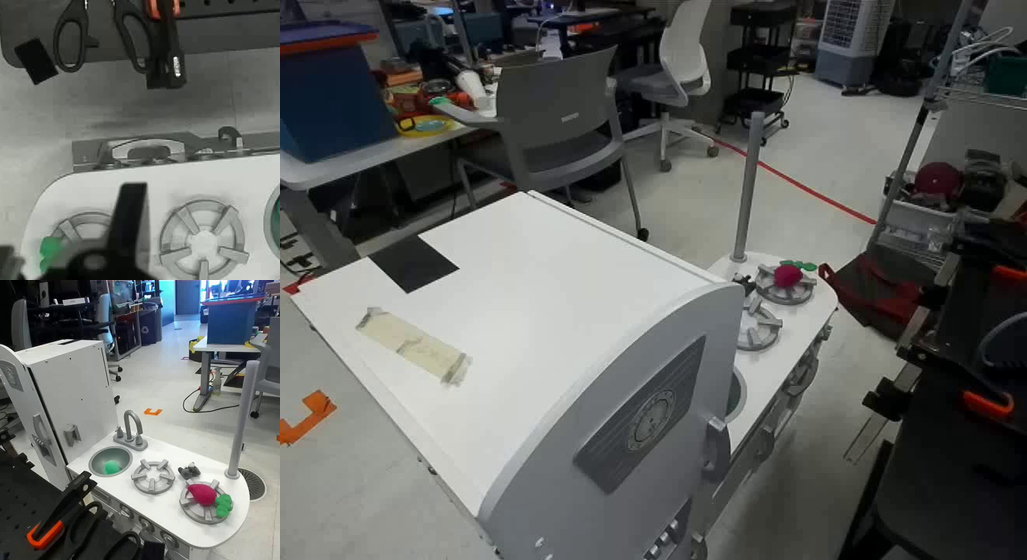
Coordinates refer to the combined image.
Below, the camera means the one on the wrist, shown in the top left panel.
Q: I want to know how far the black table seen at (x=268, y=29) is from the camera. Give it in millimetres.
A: Around 803 mm.
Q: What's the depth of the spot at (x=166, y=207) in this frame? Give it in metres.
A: 0.900 m or so.
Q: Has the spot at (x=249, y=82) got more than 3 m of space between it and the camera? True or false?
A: false
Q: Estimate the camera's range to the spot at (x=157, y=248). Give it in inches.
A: That's 35.8 in.
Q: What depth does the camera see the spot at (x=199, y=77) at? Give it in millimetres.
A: Roughly 1382 mm from the viewpoint.
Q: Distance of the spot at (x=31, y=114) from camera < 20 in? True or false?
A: false
